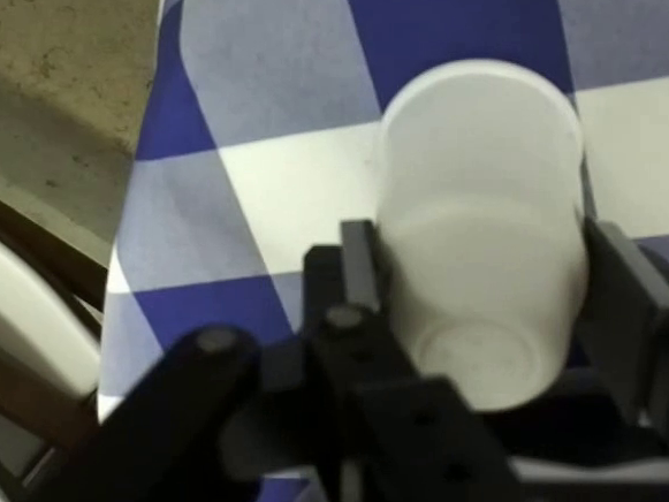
Please check if the salt cellar's width goes beyond 27 mm. (Y/N)
Y

What length does the salt cellar have?
~76 mm

